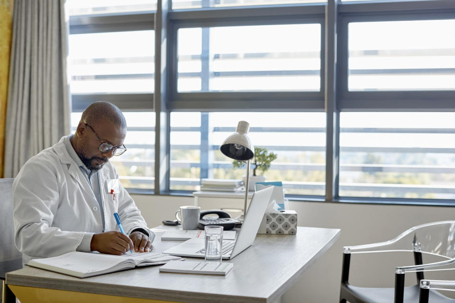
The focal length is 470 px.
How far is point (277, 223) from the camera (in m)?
2.182
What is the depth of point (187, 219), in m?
2.240
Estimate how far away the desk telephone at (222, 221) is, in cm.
233.2
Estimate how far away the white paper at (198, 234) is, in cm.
208.4
